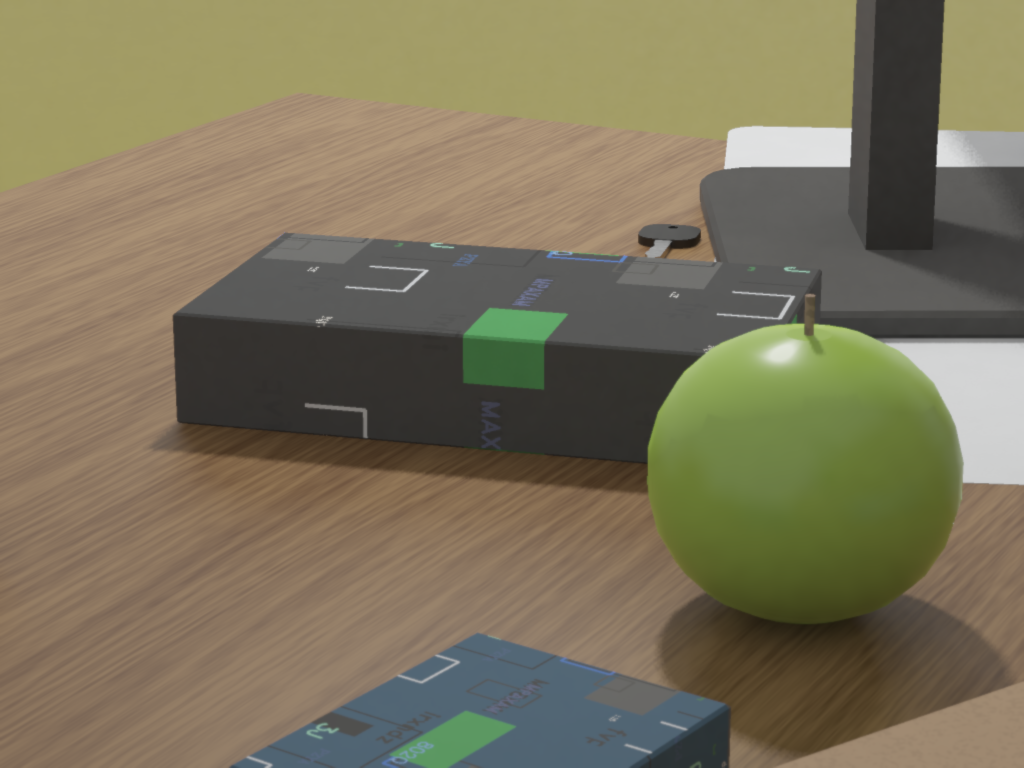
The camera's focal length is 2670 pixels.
I'd like to know which is nearer the camera: the box at (464, 342) or the key at (668, 238).
Answer:
The box.
At what distance from the camera does the surface at (631, 380) appear?
Answer:
794 mm.
So how far away from us is the surface at (397, 82) in this picture?
Answer:
4428 mm.
Work out how far the surface at (955, 232) is from the camera's viewpoint.
Answer:
1022 mm.
Camera distance of the surface at (564, 266)?
Answer:
877 mm.
How far away from the viewer does the surface at (281, 245) sit?
Answer:
903 mm.
